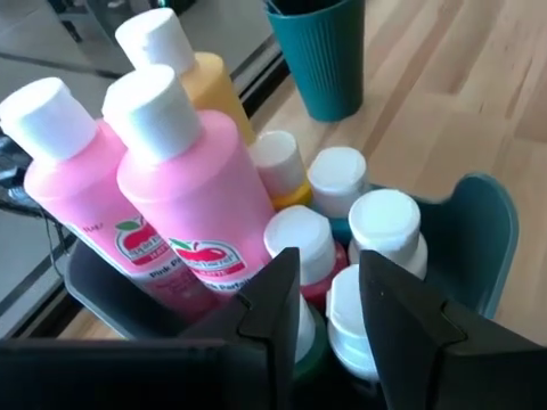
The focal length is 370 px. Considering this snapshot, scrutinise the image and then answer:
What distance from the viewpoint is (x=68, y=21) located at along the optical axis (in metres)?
3.318

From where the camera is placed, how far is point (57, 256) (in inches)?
64.29

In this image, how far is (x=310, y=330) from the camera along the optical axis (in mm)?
135

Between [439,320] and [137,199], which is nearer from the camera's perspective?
[439,320]

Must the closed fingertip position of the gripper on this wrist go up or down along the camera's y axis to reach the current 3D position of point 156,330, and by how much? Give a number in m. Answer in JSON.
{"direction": "down", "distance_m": 0.054}

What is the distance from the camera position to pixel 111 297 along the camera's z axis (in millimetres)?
205

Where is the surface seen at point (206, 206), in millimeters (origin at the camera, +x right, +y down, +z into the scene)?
(-23, 1, 134)

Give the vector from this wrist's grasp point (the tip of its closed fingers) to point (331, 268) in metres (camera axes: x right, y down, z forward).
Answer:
(0.007, 0.006, 0.043)

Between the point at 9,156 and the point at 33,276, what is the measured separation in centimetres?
58.1

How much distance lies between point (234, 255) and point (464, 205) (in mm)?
115

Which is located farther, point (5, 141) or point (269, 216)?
point (5, 141)

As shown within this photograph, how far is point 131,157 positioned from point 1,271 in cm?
194.7

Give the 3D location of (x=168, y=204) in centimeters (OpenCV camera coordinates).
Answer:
(-3.6, 0.0, 13.0)

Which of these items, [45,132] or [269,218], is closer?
[45,132]

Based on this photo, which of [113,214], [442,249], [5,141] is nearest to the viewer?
[113,214]

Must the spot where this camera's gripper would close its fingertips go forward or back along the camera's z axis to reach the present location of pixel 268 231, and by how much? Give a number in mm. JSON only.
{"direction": "forward", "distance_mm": 42}

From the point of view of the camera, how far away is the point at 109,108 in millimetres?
119

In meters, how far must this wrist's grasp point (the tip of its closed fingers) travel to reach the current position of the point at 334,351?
0.046

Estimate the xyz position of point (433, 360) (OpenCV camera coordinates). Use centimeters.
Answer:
(2.6, 2.6, 5.9)

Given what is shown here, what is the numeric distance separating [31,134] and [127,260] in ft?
0.220

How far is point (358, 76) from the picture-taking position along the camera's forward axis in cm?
32.0

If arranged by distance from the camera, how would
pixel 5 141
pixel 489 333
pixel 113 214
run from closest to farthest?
pixel 489 333 → pixel 113 214 → pixel 5 141

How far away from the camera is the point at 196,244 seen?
147 millimetres

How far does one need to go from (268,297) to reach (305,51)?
0.257 meters

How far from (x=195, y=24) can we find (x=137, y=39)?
3.175 m

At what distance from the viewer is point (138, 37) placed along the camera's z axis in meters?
0.156

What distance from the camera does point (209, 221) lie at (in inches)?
5.45
